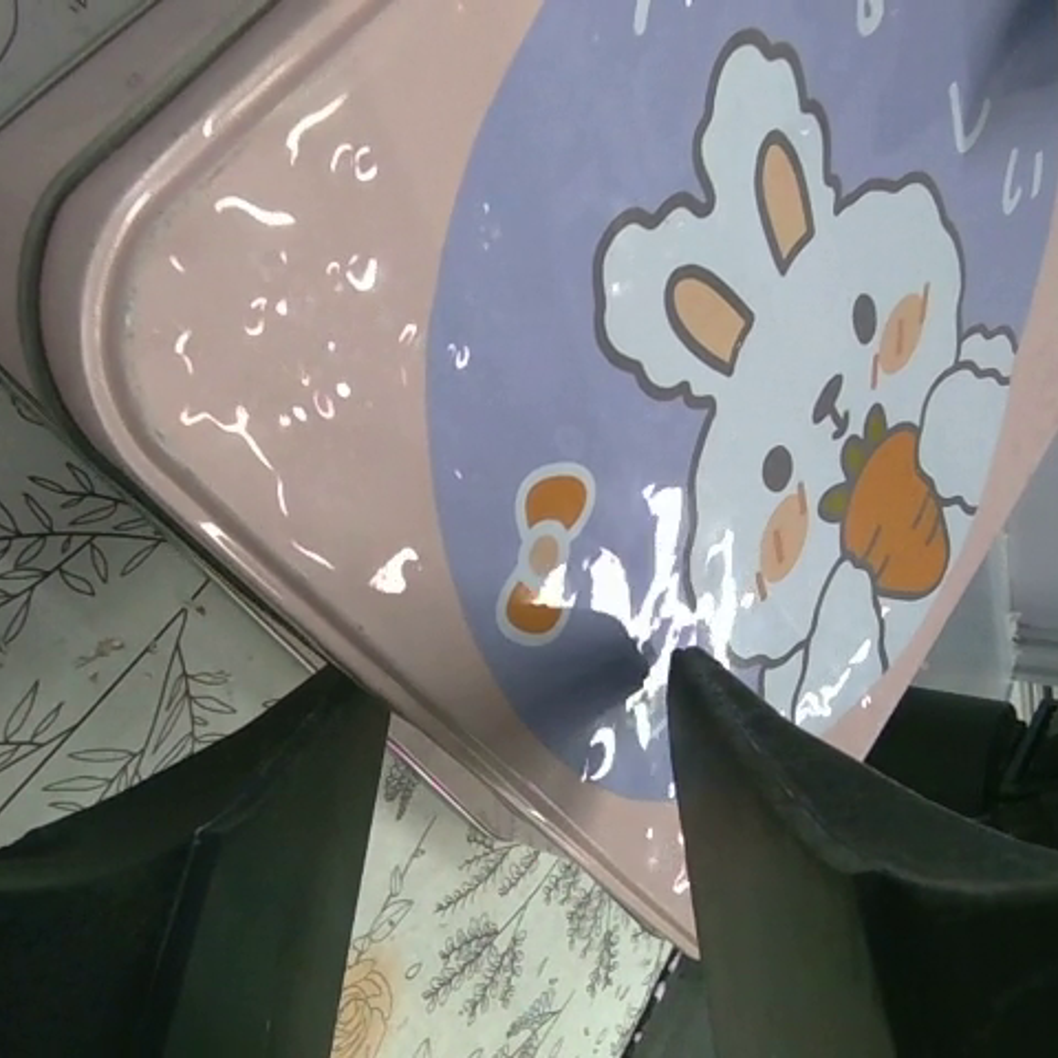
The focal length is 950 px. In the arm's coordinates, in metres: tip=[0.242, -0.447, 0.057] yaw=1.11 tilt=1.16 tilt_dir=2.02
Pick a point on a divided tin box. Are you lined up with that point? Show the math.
Divided tin box: at (547, 307)
Where the gripper would land if it went straight down: (529, 658)
Error right in the picture ~ -0.023 m
Error up in the picture ~ 0.049 m
Picture right, in the arm's axes = (cos(yaw), sin(yaw)) = (cos(1.11), sin(1.11)) = (0.445, 0.896)
Picture up, in the arm's axes = (-sin(yaw), cos(yaw)) = (-0.896, 0.445)
Move = error right * picture right + error up * picture up = -0.023 * (0.445, 0.896) + 0.049 * (-0.896, 0.445) = (-0.054, 0.001) m
New position = tip + move = (0.242, -0.447) + (-0.054, 0.001) = (0.188, -0.446) m
Length of the move = sqrt((-0.054)**2 + 0.001**2) = 0.054 m
Lined up (within 0.02 m)? 0.054 >= 0.02, so no
